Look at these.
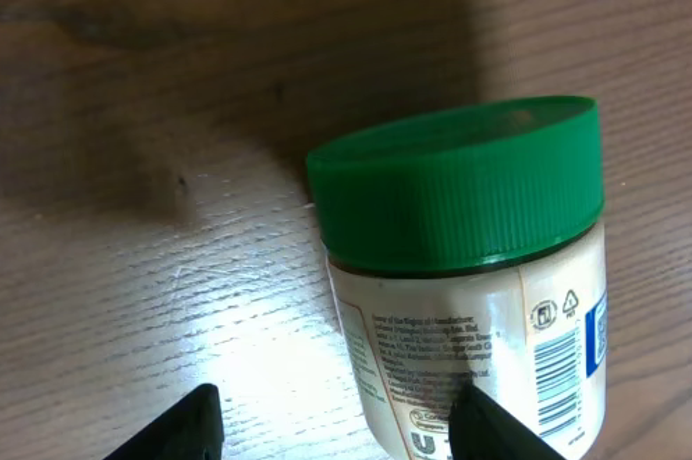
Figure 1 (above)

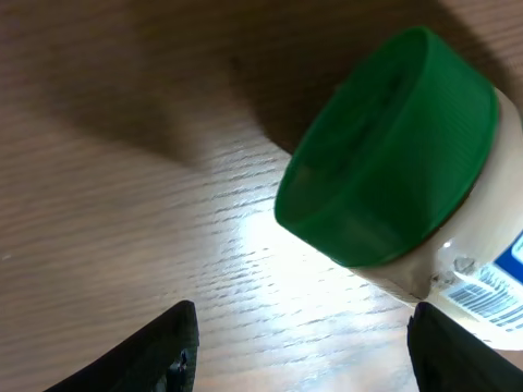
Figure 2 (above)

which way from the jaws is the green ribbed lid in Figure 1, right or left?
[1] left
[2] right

2

